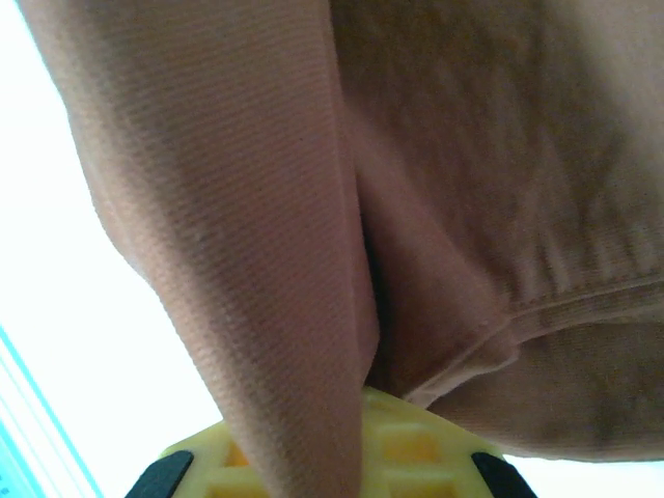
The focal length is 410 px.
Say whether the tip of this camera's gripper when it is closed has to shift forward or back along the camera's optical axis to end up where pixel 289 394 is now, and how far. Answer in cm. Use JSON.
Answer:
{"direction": "back", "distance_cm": 3.9}

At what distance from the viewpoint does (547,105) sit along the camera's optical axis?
0.301 ft

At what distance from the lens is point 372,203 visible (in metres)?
0.089

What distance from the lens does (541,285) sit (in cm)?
9.4

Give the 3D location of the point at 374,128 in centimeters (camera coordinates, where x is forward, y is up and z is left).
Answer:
(9.9, 3.1, -1.0)

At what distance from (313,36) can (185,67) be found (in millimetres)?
23

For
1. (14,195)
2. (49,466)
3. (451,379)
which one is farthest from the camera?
(49,466)

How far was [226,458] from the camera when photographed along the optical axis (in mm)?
62

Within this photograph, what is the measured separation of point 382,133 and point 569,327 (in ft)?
0.223

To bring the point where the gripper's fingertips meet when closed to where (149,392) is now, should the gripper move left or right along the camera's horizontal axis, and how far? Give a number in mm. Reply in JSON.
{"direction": "left", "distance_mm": 84}

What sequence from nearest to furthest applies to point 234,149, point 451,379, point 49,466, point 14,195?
point 234,149 → point 451,379 → point 14,195 → point 49,466

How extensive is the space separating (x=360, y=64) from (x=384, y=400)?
3.11 inches

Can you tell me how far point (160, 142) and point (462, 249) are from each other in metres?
0.074

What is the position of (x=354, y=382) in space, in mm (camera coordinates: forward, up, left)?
(64, -20, -3)

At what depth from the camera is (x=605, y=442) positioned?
101 mm

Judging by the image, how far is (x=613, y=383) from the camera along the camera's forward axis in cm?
10.0

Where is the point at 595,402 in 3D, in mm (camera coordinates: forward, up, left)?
(102, -37, -66)

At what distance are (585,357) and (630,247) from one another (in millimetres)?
31

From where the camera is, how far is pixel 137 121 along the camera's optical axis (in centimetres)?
4.5

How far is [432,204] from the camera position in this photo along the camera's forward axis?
9.9 cm

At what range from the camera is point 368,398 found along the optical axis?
0.272ft

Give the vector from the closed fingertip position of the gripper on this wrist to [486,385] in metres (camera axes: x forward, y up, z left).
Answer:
(0.014, 0.000, -0.040)

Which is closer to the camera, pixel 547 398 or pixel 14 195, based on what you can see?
pixel 547 398

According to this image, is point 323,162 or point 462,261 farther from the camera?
point 462,261

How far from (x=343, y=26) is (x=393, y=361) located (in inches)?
3.25

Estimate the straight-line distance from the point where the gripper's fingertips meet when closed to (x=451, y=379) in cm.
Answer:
2.8

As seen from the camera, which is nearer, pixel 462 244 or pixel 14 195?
pixel 462 244
